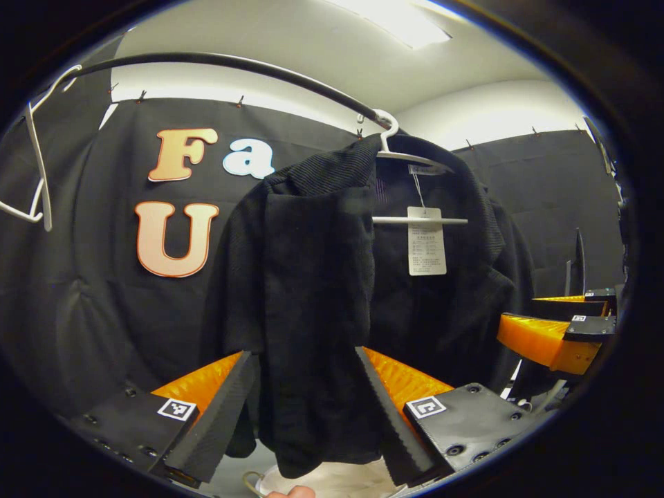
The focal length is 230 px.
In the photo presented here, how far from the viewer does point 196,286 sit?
600 millimetres

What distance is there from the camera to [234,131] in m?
0.681

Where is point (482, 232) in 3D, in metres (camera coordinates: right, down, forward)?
(0.165, -0.021, 0.200)

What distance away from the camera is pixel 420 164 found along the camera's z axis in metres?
0.241

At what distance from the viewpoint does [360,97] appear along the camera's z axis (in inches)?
65.68

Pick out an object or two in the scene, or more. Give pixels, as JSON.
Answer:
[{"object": "hamper", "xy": [336, 476]}]

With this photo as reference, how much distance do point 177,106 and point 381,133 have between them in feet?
2.878

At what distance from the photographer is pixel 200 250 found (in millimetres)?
603

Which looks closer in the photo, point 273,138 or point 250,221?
point 250,221

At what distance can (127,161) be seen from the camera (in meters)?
0.456

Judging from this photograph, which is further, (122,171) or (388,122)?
(122,171)

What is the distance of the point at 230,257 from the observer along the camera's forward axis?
7.51 inches

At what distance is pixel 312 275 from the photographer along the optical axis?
0.632 feet

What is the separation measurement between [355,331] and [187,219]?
0.646m

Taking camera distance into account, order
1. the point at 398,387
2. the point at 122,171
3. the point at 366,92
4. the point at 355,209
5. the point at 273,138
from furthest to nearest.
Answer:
the point at 366,92, the point at 273,138, the point at 122,171, the point at 355,209, the point at 398,387

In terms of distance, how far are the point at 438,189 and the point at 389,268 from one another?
0.128 metres

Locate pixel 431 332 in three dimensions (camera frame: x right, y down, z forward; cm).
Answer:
(11.7, 10.5, 21.7)

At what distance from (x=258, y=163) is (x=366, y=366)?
78.8 centimetres
